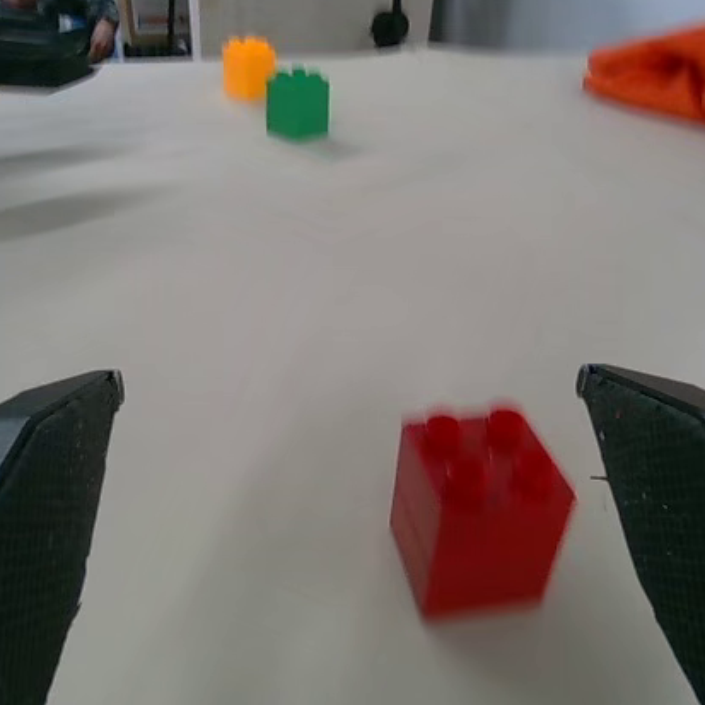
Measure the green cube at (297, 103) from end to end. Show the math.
Actual span ≈ 4.9 cm
Edges: (297, 67), (297, 140)
Span in pixels = 140 − 67 = 73 px
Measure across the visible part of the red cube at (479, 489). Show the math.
Actual span ≈ 4.4 cm
Edges: (469, 418), (496, 606)
Span in pixels = √((496 − 469)² + (606 − 418)²) = 190 px
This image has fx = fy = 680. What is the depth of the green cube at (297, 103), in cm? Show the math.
Distance = focal length × actual span ÷ span in pixels = 680 × 4.9 ÷ 73 = 45.6 cm
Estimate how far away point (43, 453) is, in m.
0.074
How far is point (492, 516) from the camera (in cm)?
14.3
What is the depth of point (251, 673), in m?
0.144
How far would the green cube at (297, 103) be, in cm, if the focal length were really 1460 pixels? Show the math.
Distance = focal length × actual span ÷ span in pixels = 1460 × 4.9 ÷ 73 = 98.0 cm
